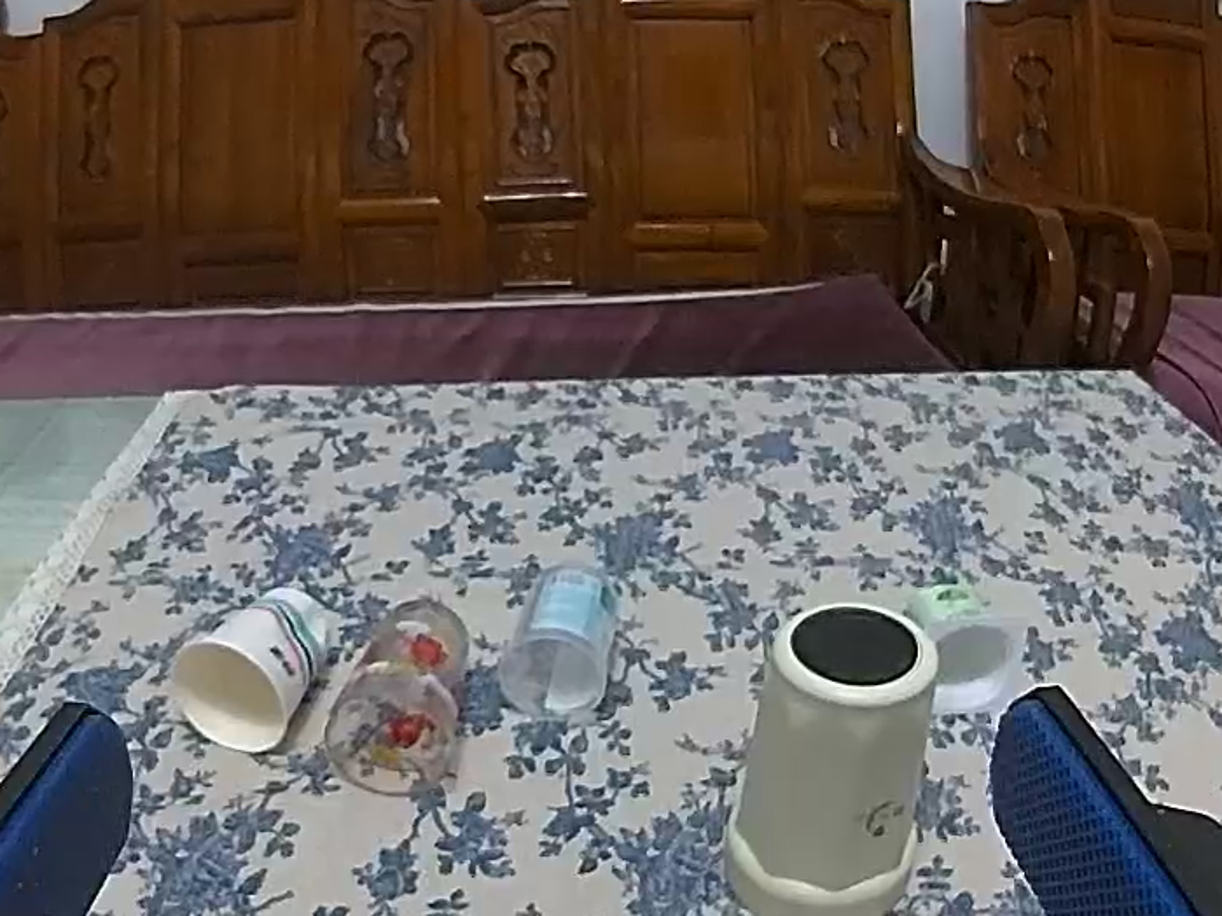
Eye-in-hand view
**Question:** Is it wrong to say the cream cup at pixel 831,791 isn't to the right of the paper cup at pixel 254,663?
**Answer:** Yes

**Question:** In the camera view, does sliding the cream cup at pixel 831,791 toward the paper cup at pixel 254,663 mean moving it left or right?
**Answer:** Left

**Question:** After spinning the image half a turn, is the small white tub at pixel 971,651 on the left-hand side?
**Answer:** Yes

